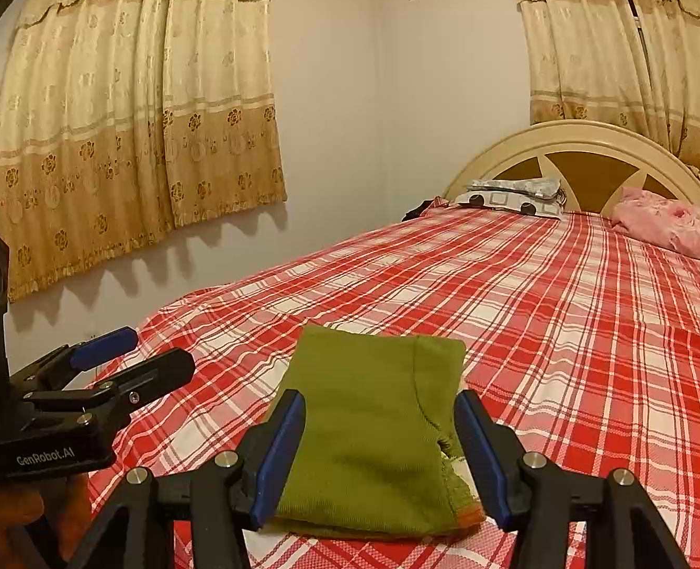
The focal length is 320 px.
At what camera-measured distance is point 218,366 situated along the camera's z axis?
1.520 ft

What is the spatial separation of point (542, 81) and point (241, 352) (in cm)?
194.5

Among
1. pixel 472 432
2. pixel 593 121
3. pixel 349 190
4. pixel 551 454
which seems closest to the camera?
pixel 472 432

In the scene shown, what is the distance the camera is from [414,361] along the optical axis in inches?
14.34

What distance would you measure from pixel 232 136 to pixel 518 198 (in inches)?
55.89

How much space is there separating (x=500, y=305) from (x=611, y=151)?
57.08 inches

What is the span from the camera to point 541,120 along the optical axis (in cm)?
141.0

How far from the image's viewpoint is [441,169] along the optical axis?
78.46 inches

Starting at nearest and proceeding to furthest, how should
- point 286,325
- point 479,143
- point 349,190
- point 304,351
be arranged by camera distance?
point 304,351, point 286,325, point 479,143, point 349,190

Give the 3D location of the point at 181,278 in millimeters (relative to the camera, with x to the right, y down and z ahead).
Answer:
(-806, -45, 1384)

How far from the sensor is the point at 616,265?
0.681 meters

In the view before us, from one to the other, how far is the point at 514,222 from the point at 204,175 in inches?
53.90

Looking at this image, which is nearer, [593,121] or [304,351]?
[304,351]

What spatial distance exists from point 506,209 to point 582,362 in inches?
47.73

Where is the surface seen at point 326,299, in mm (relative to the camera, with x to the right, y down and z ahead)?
(-48, 31, 653)

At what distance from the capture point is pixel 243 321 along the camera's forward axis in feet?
1.938

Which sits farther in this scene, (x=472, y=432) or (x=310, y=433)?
(x=310, y=433)

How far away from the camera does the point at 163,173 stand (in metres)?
1.164

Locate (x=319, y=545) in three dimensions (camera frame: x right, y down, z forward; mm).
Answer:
(-31, 219, 205)

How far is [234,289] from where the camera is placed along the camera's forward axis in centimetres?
73.9

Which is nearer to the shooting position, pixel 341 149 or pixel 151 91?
pixel 151 91

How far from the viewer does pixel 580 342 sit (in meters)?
0.406

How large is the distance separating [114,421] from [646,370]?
57.1 cm
